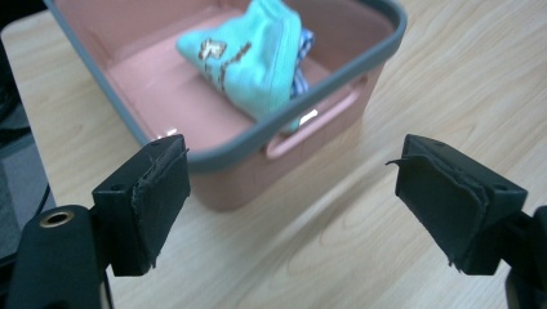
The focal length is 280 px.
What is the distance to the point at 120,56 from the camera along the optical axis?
12.47 inches

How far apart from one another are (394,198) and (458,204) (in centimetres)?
14.8

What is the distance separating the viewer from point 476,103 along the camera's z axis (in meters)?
0.259

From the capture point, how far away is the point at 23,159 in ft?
2.924

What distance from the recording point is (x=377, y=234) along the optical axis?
7.82 inches

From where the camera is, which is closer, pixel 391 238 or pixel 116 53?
pixel 391 238

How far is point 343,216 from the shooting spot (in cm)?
20.7

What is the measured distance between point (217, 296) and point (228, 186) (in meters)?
0.075

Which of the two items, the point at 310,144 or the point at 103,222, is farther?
the point at 310,144

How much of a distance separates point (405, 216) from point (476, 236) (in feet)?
0.482

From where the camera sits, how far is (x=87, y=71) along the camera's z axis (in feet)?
1.018

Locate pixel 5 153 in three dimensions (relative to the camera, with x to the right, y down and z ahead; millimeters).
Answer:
(-870, -3, 904)

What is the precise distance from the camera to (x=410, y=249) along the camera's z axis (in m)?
0.193

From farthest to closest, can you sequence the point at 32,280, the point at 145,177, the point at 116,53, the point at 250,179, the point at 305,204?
1. the point at 116,53
2. the point at 305,204
3. the point at 250,179
4. the point at 145,177
5. the point at 32,280

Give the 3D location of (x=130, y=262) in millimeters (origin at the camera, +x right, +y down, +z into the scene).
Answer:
(-36, 27, 71)

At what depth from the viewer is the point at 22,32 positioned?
35.7 centimetres

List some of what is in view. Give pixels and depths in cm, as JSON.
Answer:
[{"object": "folded teal cloth", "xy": [258, 58], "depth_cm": 23.0}]

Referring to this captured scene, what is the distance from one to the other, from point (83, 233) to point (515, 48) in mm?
404
